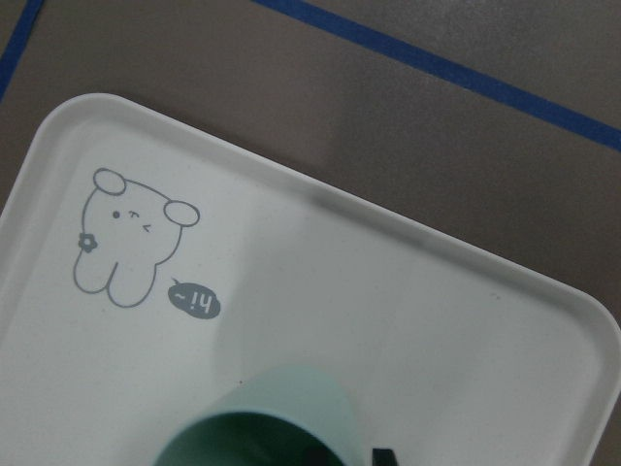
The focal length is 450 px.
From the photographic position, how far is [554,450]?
222 millimetres

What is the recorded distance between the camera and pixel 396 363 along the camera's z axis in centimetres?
22.5

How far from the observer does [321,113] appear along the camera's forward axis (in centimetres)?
23.2

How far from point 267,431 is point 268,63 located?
188 millimetres

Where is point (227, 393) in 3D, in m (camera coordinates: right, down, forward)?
(-0.042, 0.082, 0.226)

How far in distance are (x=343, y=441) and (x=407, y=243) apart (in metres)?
0.10

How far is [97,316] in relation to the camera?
0.23 meters

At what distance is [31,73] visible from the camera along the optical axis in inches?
9.40

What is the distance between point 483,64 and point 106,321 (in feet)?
0.77

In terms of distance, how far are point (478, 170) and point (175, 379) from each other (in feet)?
0.62

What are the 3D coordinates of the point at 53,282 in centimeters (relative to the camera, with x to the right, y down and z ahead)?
(-13.3, 2.7, 23.1)

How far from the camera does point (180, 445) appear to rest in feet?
0.64

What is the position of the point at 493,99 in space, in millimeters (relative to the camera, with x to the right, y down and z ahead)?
(93, -67, 229)

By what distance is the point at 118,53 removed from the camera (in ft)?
0.78

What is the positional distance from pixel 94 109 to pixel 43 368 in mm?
136

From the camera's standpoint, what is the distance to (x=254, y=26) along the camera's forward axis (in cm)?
23.4

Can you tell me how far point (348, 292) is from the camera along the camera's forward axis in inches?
8.93

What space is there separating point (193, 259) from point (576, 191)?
0.650 ft
